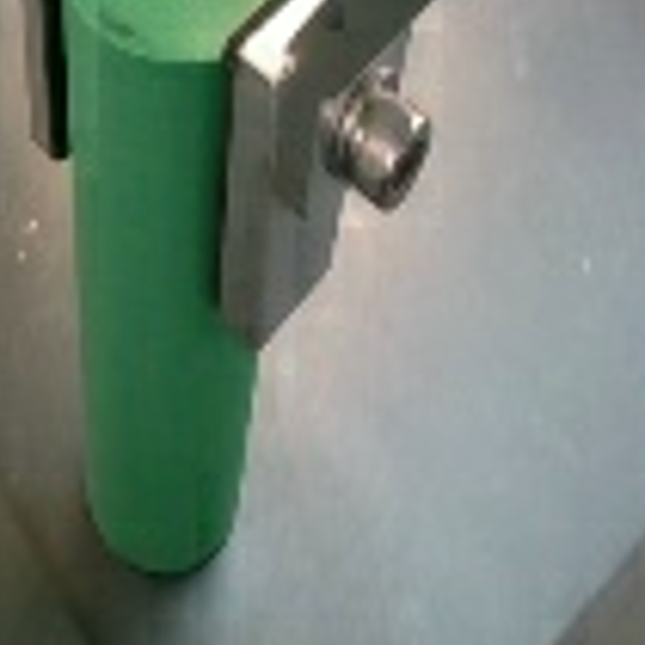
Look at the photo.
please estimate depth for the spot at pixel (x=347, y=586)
The camera is 19.9 centimeters from the spot at pixel (x=347, y=586).
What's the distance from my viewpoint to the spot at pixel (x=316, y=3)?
Roughly 11.4 centimeters from the viewpoint.
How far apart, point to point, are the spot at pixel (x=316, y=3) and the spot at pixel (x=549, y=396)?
Approximately 13.3 centimeters.
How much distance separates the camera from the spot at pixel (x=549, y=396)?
It's roughly 23.0 centimeters from the lens.
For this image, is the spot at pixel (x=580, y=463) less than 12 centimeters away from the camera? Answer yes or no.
no
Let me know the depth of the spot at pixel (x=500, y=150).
Roughly 26.5 centimeters from the viewpoint.
